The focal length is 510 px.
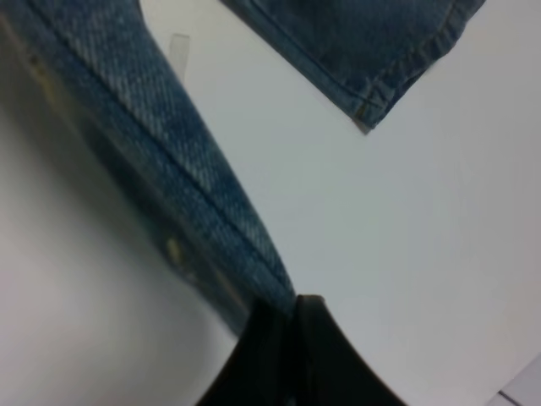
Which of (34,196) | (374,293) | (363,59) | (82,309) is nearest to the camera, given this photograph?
(34,196)

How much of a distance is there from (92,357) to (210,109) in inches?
6.21

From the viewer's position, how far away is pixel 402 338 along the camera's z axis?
1.398ft

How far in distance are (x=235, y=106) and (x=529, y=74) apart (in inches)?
9.90

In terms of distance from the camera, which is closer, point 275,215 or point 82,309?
point 82,309

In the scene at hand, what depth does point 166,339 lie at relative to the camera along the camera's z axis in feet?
1.048

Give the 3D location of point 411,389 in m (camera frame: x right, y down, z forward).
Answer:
(0.120, 0.161, 0.451)

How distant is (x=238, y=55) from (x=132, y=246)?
0.122 metres

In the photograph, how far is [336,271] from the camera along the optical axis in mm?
369

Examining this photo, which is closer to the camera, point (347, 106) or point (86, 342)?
point (86, 342)

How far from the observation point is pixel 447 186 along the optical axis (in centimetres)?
39.7

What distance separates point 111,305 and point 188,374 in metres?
0.076

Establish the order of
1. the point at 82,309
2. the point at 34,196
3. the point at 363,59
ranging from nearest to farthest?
the point at 34,196
the point at 82,309
the point at 363,59

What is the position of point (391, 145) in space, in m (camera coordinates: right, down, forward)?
(0.083, -0.041, 0.359)

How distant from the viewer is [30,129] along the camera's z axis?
0.813 ft

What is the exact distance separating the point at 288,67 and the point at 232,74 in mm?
36

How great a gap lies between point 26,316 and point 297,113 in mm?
190

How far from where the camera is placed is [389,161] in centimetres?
36.1

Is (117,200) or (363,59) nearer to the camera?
(117,200)

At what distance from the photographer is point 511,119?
0.410 meters

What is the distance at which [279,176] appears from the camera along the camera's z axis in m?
0.322

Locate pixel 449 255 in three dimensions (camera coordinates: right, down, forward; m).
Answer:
(0.144, 0.042, 0.423)

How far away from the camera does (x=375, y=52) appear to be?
0.319m
